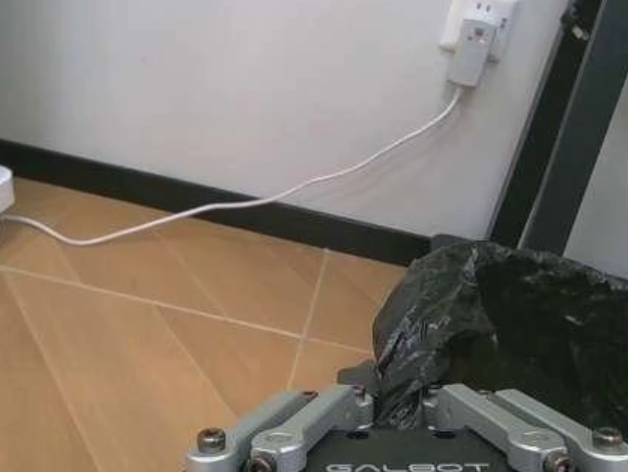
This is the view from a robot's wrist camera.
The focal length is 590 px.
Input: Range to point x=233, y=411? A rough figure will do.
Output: 65 cm.
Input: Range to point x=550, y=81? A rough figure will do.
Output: 68 cm.
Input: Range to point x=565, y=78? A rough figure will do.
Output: 68 cm.
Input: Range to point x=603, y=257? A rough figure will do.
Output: 91 cm.
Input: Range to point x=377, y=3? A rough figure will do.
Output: 79 cm.
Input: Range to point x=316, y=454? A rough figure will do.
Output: 15 cm.
